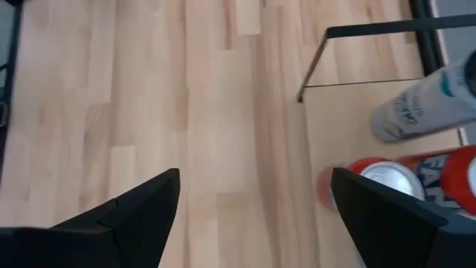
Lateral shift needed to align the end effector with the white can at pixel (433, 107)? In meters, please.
0.164 m right.
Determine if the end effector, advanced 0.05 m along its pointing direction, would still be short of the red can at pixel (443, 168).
Yes.
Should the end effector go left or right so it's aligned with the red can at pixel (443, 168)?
Right.
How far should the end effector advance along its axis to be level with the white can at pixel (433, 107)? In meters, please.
About 0.111 m.
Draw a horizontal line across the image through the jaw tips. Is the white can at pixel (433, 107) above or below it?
Above.
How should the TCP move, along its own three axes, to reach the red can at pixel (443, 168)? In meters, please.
0.178 m right, then 0.049 m down, then 0.097 m forward.
